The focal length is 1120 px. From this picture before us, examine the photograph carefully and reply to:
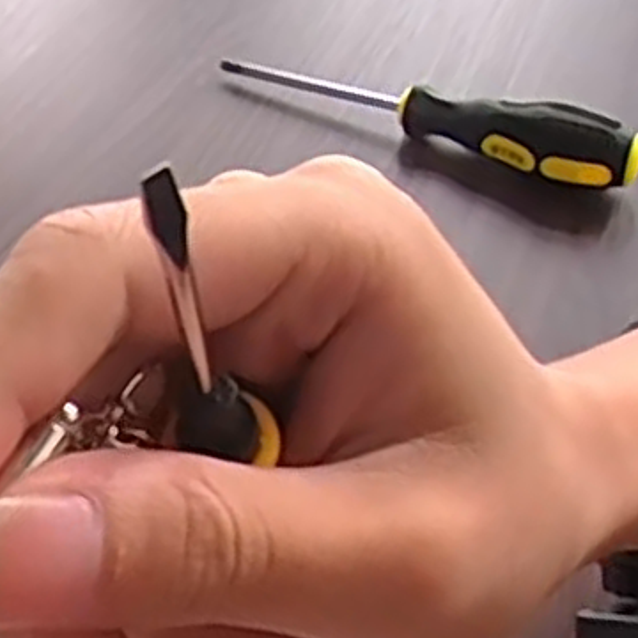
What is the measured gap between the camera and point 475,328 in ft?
0.523

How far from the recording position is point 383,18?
1.896 ft

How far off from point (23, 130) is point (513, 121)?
0.736 feet

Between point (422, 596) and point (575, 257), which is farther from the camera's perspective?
point (575, 257)

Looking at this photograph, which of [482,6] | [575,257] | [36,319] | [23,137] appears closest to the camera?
[36,319]

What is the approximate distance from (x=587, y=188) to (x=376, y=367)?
346 mm

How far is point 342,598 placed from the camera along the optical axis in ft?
0.457

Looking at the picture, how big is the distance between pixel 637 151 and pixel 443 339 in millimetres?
343

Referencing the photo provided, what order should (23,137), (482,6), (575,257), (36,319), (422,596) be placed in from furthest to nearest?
(482,6) → (23,137) → (575,257) → (422,596) → (36,319)

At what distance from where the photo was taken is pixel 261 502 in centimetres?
13.5

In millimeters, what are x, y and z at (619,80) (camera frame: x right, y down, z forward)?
(143, -113, 519)

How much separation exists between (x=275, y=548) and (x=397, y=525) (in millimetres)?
18

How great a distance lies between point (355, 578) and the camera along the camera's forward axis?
0.139 metres

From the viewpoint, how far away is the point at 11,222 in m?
0.476

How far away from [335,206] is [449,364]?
27 millimetres

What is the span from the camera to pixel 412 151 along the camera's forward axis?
1.644 ft

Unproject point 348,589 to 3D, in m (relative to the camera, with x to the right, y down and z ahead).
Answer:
(0.004, 0.033, 0.139)

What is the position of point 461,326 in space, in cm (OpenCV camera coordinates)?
(2.0, 0.1, 15.6)

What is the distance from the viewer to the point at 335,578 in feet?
0.452

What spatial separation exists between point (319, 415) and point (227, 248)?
2.9 centimetres

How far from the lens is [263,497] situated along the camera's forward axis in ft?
0.444

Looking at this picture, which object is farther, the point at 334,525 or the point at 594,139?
the point at 594,139

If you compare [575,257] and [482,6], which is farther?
[482,6]
